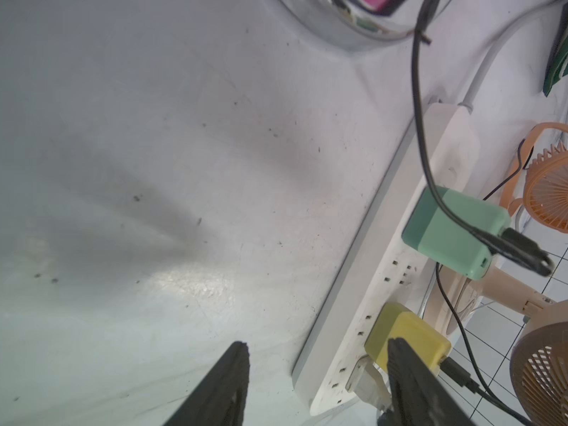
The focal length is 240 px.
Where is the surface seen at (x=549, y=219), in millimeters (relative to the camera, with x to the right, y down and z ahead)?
(410, 10, 334)

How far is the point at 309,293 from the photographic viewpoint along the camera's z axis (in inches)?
6.79

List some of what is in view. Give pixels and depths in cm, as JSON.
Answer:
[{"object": "green charger", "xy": [451, 233], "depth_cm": 14.9}, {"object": "white plug", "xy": [362, 376], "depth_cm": 20.2}, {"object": "white power strip", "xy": [381, 272], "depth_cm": 16.6}]

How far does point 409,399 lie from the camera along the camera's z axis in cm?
7.0

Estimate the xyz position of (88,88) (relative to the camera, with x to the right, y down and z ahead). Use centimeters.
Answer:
(-5.7, -3.4, 7.5)

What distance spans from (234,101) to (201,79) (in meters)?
0.013

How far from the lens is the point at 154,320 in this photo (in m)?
0.114

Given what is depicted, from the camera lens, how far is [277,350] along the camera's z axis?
0.177 metres

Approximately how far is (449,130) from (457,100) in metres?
0.066

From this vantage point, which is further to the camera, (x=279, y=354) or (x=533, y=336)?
(x=533, y=336)

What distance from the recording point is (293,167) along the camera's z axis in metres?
0.124

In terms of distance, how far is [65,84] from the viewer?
0.237 feet

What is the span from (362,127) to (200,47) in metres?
0.094

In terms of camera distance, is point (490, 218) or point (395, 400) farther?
point (490, 218)

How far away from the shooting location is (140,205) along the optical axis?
93mm

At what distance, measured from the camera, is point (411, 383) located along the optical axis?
6.8 cm

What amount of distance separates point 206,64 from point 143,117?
0.091 feet

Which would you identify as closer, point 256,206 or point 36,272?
point 36,272
